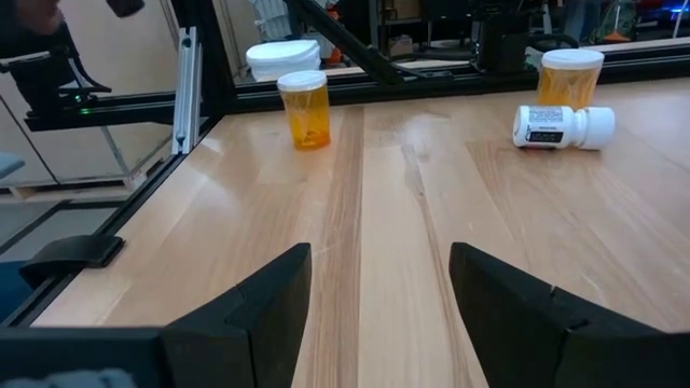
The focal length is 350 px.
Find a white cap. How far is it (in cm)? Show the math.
Position in the image: (300, 81)
Edge pixels: (278, 80), (326, 80)
Size in pixels = 326 - 278 = 48 px
Actual size ≈ 4.5 cm
Depth = focal length * actual size / size in pixels = 350 * 4.5 / 48 = 32.8 cm
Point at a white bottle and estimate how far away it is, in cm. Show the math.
Position in the image: (550, 127)
Edge pixels: (563, 147), (564, 107)
Size in pixels = sqrt((564 - 563)^2 + (147 - 107)^2) = 40 px
Actual size ≈ 3.2 cm
Depth = focal length * actual size / size in pixels = 350 * 3.2 / 40 = 28.0 cm
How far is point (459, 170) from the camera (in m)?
0.28
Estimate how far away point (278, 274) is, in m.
0.08
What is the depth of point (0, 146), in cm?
187.8
